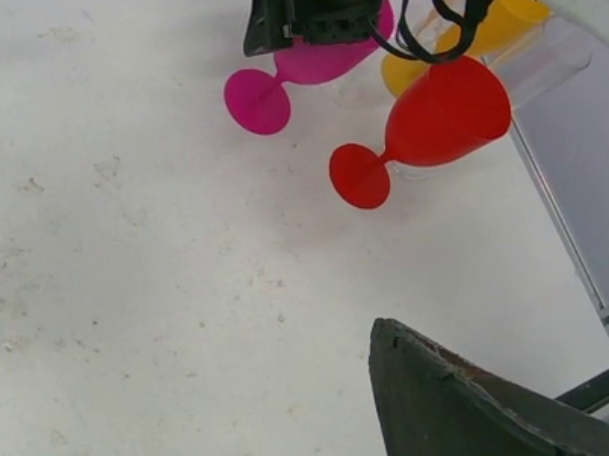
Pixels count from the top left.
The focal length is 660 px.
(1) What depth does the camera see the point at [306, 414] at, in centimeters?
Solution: 58.2 centimetres
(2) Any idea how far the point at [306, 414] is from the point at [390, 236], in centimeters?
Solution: 21.6 centimetres
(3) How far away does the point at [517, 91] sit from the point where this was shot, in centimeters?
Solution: 62.4 centimetres
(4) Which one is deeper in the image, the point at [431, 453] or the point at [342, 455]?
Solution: the point at [342, 455]
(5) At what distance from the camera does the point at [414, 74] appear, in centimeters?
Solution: 77.7 centimetres
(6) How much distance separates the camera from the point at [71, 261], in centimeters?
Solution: 52.0 centimetres
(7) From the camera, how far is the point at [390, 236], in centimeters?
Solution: 70.4 centimetres
